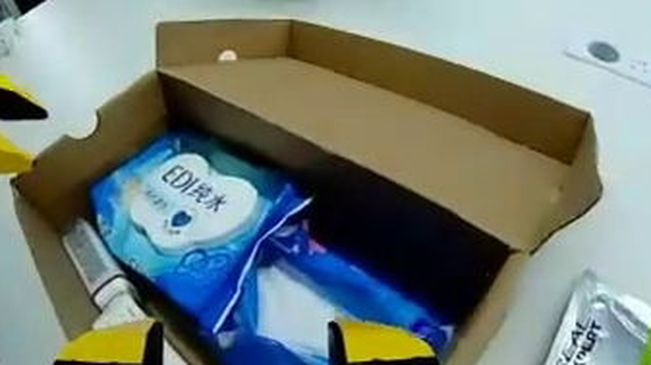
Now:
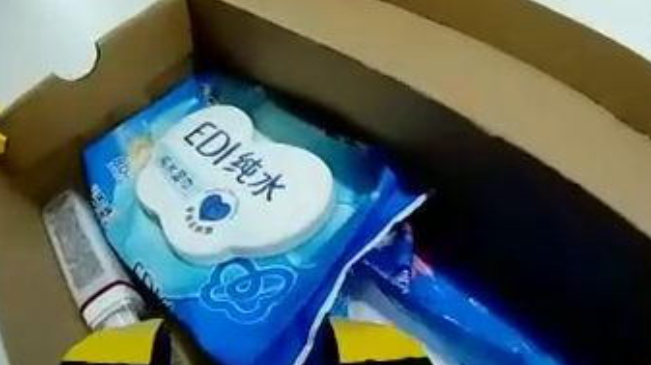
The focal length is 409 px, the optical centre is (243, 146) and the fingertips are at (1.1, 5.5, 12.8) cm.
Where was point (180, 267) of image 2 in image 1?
[159, 258]
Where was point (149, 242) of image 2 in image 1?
[139, 245]
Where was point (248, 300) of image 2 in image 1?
[202, 271]
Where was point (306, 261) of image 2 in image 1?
[239, 246]
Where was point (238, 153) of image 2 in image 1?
[197, 184]
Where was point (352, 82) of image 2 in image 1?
[270, 133]
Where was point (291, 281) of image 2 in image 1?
[230, 259]
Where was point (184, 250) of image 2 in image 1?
[162, 246]
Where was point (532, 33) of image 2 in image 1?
[425, 79]
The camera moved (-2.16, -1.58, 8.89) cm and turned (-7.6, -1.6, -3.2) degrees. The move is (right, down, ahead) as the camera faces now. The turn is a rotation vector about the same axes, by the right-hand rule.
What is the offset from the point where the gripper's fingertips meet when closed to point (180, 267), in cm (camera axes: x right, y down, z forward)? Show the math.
In image 1: (159, 258)
Lens distortion: small
With the camera's turn undone = (159, 258) rotated by (7.6, 1.6, 3.2) degrees = (168, 197)
Disparity in y = 197 - 267 = -70 px
Pixels from centre = 197 - 146 = 51 px
Depth = (focal length · move down - pixels from centre · move ahead) / disparity = (409 · (-1.58) - 51 · 8.89) / (-70) = (-646.22 - 453.39) / (-70) = -1099.61 / (-70) = 15.7 cm
Right of the camera ≈ -2.5 cm
Down from the camera ≈ 4.9 cm
Offset = (right, down, depth) - fingertips = (-2.5, 4.9, 15.7) - (1.1, 5.5, 12.8) = (-3.6, -0.6, 2.9) cm
Is that point where the fingertips would close? no
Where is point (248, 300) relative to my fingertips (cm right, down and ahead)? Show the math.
In image 1: (202, 271)
Lens distortion: small
With the camera's turn undone = (202, 271) rotated by (7.6, 1.6, 3.2) degrees = (209, 211)
Disparity in y = 211 - 300 = -89 px
Pixels from centre = 211 - 146 = 65 px
Depth = (focal length · move down - pixels from centre · move ahead) / disparity = (409 · (-1.58) - 65 · 8.89) / (-89) = (-646.22 - 577.85) / (-89) = -1224.07 / (-89) = 13.8 cm
Right of the camera ≈ 0.2 cm
Down from the camera ≈ 5.5 cm
Offset = (right, down, depth) - fingertips = (0.2, 5.5, 13.8) - (1.1, 5.5, 12.8) = (-0.9, 0.0, 1.0) cm
Is that point where the fingertips would close? maybe
